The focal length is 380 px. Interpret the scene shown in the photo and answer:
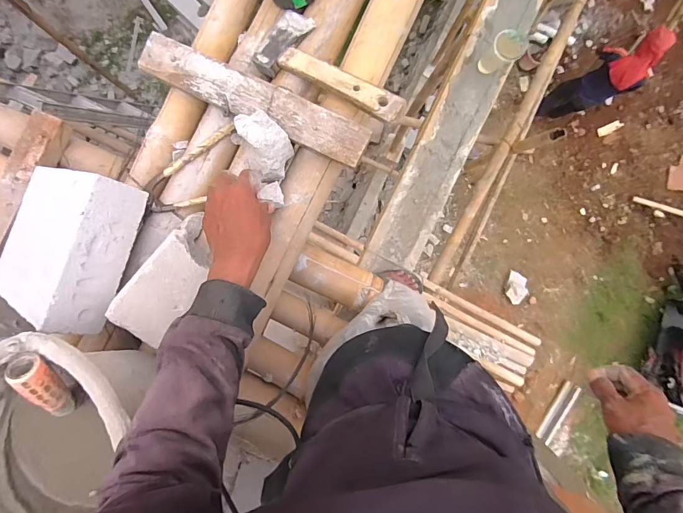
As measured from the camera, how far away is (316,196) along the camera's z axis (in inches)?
21.26

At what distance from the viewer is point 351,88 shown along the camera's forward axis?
1.628 ft

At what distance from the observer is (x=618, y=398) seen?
485 mm

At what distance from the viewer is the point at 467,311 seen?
7.510ft

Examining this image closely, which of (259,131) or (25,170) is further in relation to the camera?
(25,170)

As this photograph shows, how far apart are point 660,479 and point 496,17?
4.302 feet

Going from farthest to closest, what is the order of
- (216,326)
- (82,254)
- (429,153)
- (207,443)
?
(429,153), (82,254), (216,326), (207,443)

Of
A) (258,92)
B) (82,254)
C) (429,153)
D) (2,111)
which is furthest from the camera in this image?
(429,153)

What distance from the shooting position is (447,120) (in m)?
1.24

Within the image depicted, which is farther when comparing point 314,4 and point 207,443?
point 314,4

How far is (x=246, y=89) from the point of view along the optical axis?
49.5 centimetres

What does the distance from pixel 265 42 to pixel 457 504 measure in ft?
1.86

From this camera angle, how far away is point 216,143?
537 millimetres

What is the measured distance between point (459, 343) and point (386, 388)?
6.491 ft

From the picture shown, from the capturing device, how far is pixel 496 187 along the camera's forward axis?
242.5 cm

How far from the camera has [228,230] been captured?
41.1cm

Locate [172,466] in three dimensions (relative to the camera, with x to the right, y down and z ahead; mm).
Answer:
(-133, 164, 301)

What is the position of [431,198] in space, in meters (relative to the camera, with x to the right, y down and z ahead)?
(0.294, -0.198, 1.266)

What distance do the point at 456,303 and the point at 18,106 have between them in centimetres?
256.5

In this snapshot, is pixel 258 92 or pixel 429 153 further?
pixel 429 153

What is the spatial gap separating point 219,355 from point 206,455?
0.08 metres

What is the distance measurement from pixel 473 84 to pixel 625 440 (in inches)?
43.94

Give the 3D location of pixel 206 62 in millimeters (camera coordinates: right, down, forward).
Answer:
(-188, -270, 494)
